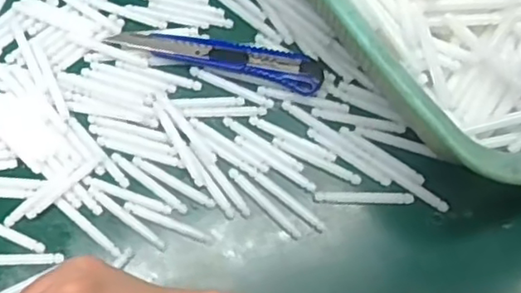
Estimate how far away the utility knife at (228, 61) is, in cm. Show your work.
Opposite edges: (113, 35), (321, 87)
True span parallel to the image plane ≈ 13.9 cm
Span in pixels = √((321 − 113)² + (87 − 35)²) = 214 px
Focal length ≈ 630 px
Distance from the camera = focal length × true span / span in pixels = 630 × 13.9 / 214 = 40.9 cm
